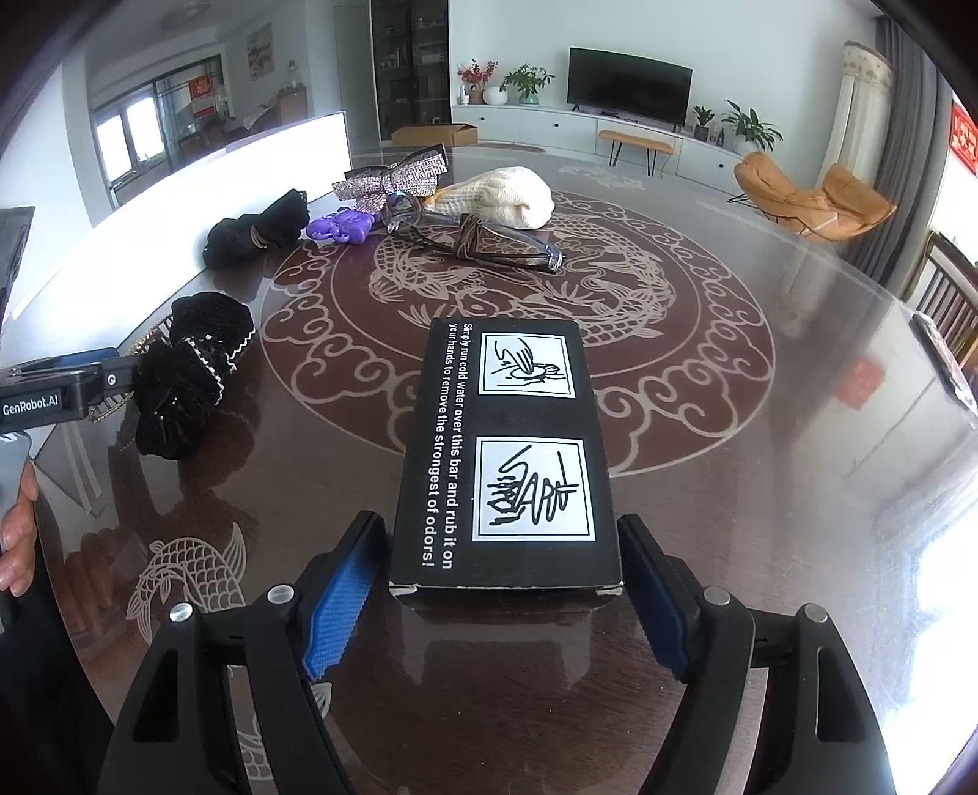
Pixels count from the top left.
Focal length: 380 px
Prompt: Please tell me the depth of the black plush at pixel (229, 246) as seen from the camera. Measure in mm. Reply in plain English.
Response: Along the camera's viewing axis, the black plush at pixel (229, 246) is 238 mm out.

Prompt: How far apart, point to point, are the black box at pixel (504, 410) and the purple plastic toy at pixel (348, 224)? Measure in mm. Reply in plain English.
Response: The black box at pixel (504, 410) and the purple plastic toy at pixel (348, 224) sit about 236 mm from each other.

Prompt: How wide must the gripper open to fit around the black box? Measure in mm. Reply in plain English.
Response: The physical width of the black box comes out to 55 mm.

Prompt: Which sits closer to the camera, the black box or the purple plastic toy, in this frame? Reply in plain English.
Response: Between the black box and the purple plastic toy, the one closer to the camera is the black box.

